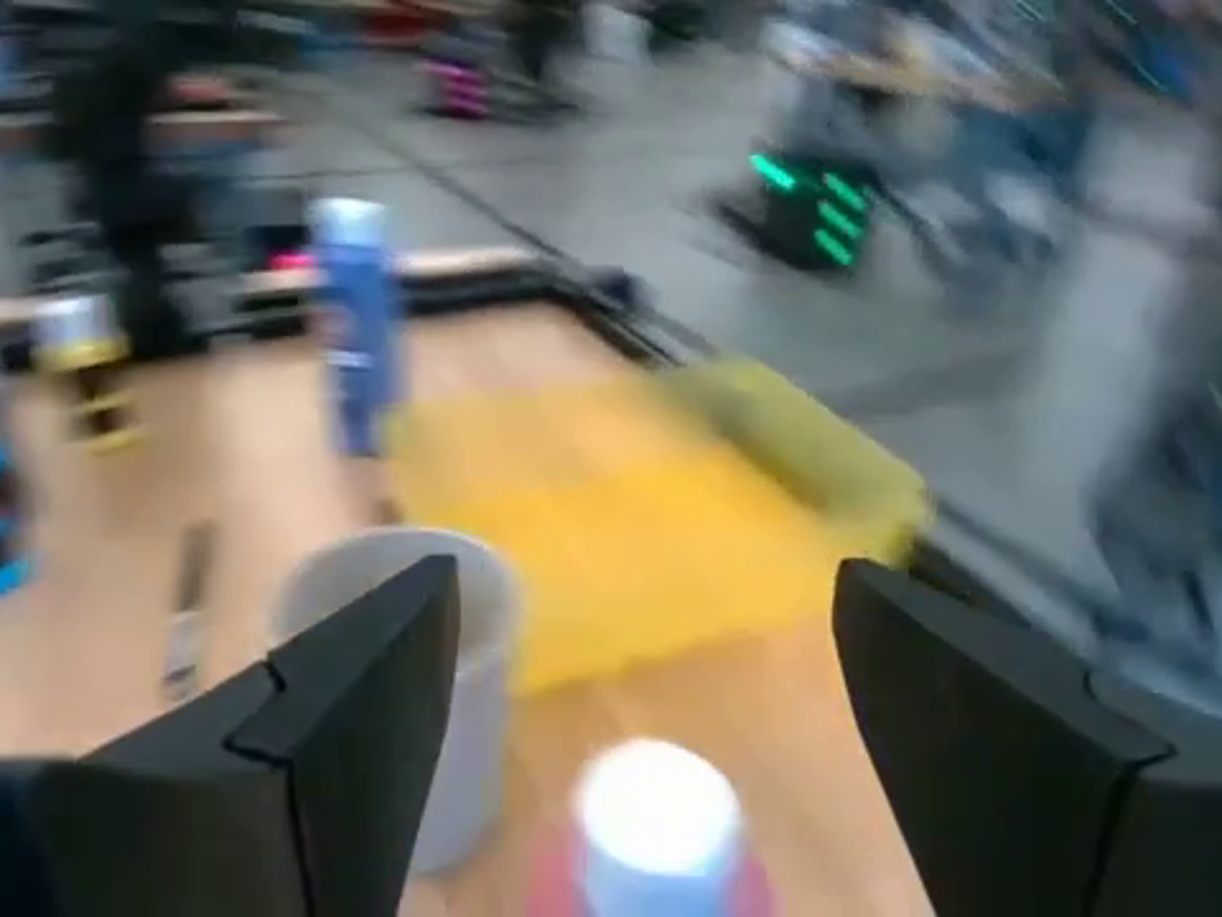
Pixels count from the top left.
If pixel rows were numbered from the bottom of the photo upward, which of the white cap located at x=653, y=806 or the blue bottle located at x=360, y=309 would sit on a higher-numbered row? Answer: the blue bottle
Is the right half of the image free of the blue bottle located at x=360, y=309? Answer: yes
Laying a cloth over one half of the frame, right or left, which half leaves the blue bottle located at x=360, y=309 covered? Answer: left
